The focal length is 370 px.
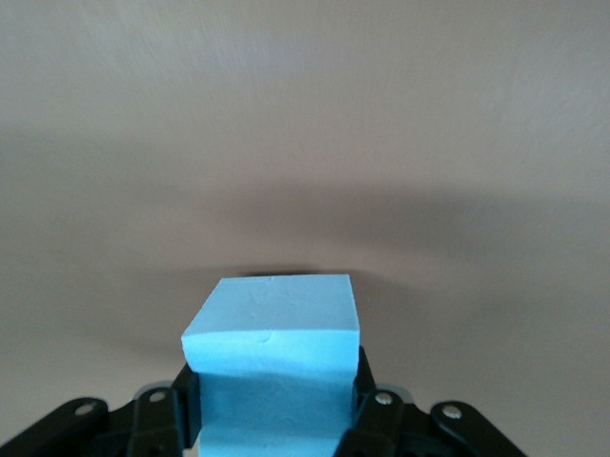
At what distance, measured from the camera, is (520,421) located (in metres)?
0.226

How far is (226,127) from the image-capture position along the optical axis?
180 millimetres

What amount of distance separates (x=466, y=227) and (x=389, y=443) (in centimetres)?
13.4

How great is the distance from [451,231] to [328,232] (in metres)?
0.065

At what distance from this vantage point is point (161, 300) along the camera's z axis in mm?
204

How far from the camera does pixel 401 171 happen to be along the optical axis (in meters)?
0.186

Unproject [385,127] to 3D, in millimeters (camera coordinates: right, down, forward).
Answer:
(38, -50, 180)

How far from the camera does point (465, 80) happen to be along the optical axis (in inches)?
6.87

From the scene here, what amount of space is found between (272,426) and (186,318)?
9.4 centimetres

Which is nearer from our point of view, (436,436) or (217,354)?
(436,436)

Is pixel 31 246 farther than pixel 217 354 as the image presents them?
Yes

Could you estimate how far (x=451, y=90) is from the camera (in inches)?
6.92

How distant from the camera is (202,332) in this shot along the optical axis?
128mm

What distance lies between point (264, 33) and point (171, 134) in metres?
0.065

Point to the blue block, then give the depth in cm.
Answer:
(272, 347), 12.9 cm

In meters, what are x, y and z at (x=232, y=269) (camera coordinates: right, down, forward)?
(-0.041, 0.022, 0.200)

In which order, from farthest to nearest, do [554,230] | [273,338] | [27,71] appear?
[554,230] → [27,71] → [273,338]

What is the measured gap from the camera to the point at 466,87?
175 mm
